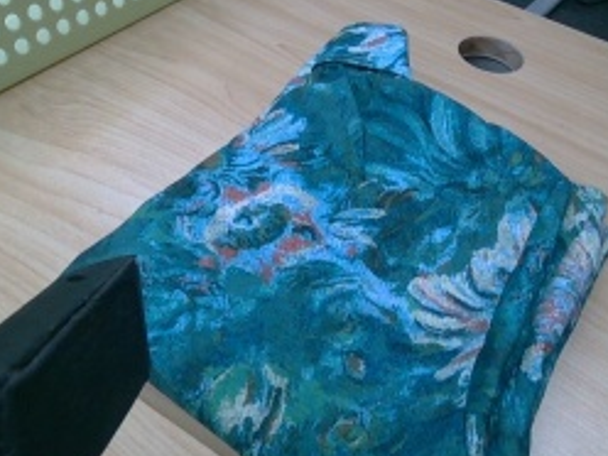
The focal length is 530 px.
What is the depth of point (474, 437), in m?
0.179
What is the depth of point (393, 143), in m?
0.284
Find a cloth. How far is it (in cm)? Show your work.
Position in the image: (371, 251)
Opposite edges: (215, 155), (532, 417)
Apparent size = sqrt((532 - 215)**2 + (417 - 155)**2) = 411 px
True size ~ 18.9 cm
Depth = focal length * true size / apparent size = 530 * 18.9 / 411 = 24.4 cm
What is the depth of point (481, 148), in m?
0.269
